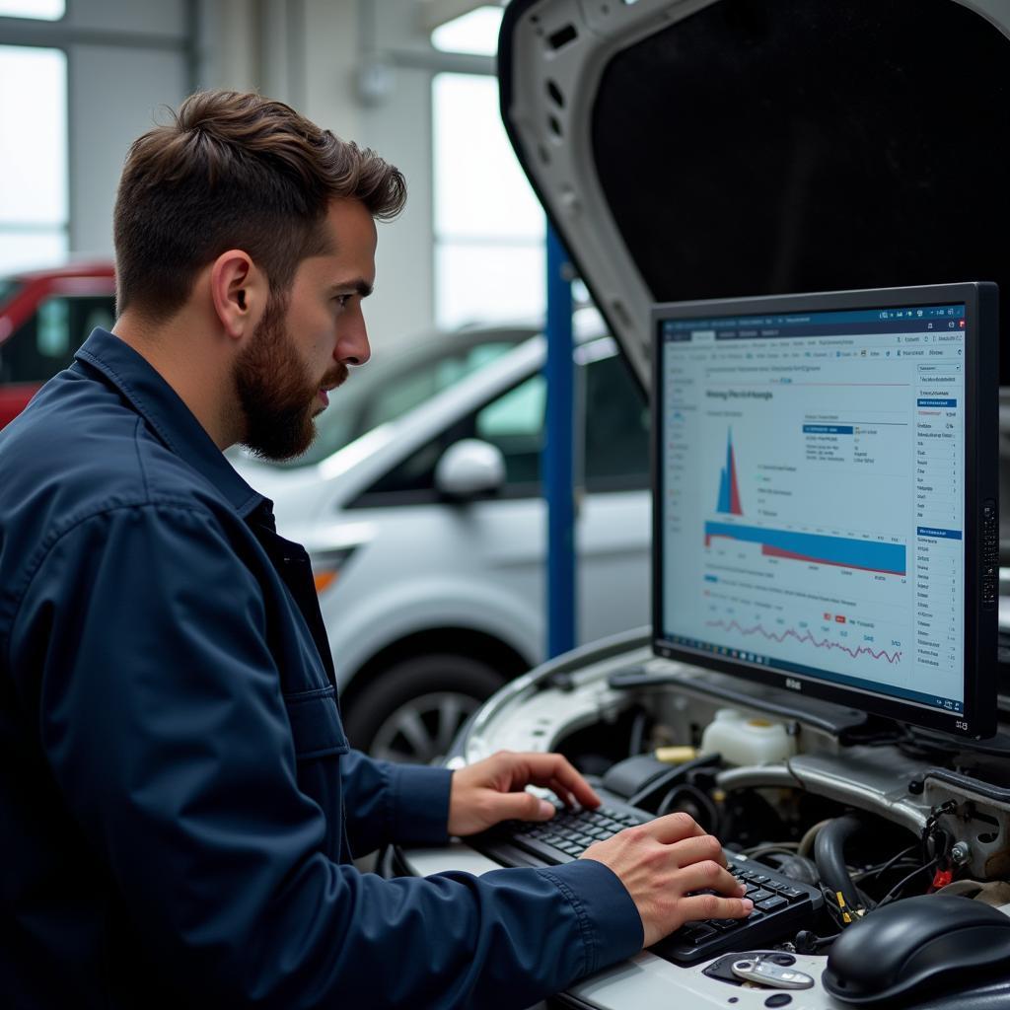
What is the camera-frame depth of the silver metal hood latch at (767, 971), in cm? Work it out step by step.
Edges: (731, 964), (814, 983)
Real size parallel to the image plane ≈ 8.1 cm
Apparent size = √((814 − 731)² + (983 − 964)²) = 85 px
Focal length ≈ 1310 px
Distance from the camera = focal length × real size ÷ apparent size = 1310 × 8.1 ÷ 85 = 124.8 cm
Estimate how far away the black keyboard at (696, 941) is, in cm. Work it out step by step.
Edges: (503, 824), (781, 943)
Real size parallel to the image plane ≈ 33.3 cm
Apparent size = √((781 − 503)² + (943 − 824)²) = 302 px
Distance from the camera = focal length × real size ÷ apparent size = 1310 × 33.3 ÷ 302 = 144.4 cm
